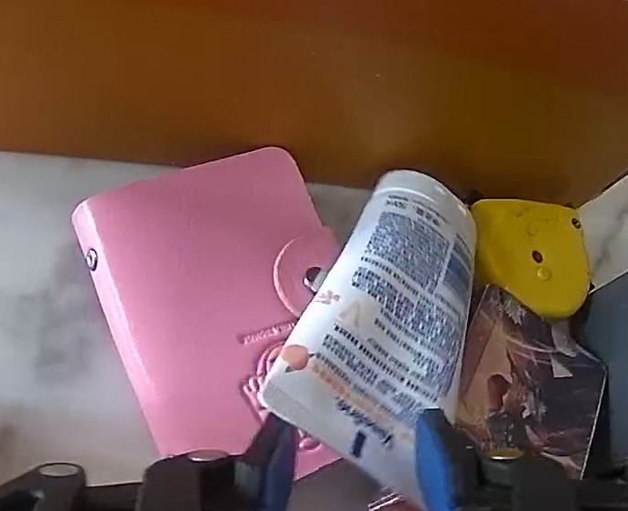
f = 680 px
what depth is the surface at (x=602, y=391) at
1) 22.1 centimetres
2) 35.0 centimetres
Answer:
1)
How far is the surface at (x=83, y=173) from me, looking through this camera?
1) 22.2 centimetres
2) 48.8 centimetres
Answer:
1)
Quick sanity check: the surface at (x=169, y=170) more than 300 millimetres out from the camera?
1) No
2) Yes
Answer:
1)
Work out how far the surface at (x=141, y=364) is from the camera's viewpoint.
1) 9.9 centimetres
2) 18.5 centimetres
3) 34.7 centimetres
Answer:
2)
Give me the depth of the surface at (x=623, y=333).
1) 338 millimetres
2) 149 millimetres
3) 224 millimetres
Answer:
3)
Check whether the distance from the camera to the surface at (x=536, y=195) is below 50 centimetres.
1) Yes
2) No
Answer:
1)
